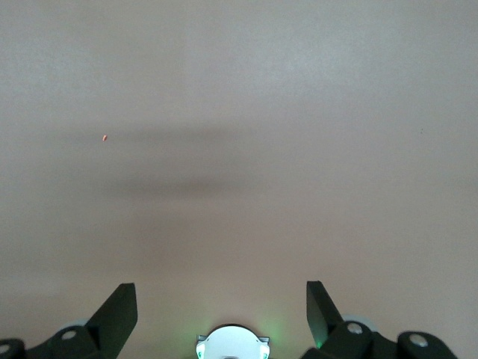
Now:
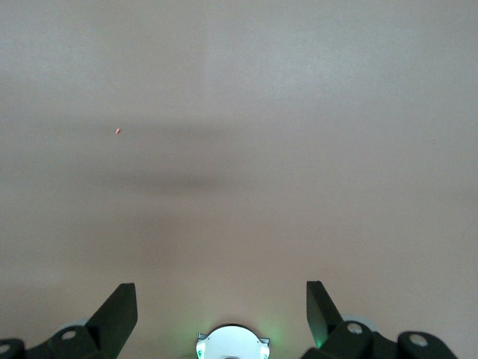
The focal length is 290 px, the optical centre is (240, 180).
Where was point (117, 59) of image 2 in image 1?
[99, 66]
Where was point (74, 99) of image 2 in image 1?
[60, 108]
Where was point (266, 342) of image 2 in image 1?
[266, 340]
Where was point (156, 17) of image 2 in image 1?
[134, 23]
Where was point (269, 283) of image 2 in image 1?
[265, 281]
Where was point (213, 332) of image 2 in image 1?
[212, 333]
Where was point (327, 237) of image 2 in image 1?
[320, 233]
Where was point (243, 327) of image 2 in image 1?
[243, 327]
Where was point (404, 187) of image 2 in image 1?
[394, 178]
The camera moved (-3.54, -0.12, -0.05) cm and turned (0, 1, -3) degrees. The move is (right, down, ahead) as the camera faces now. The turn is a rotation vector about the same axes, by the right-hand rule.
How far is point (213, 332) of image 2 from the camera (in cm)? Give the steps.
In image 1: (212, 333)
Lens distortion: small
Without the rotation = (212, 333) rotated by (0, -1, 3) degrees = (199, 332)
Shift in x = 199 - 213 = -14 px
Pixels from centre = 199 - 240 = -41 px
Depth = (focal length · move right - pixels from centre · move ahead) / shift = (290 · (-3.54) - (-41) · (-0.05)) / (-14) = (-1026.6 - 2.05) / (-14) = -1028.65 / (-14) = 73.5 cm
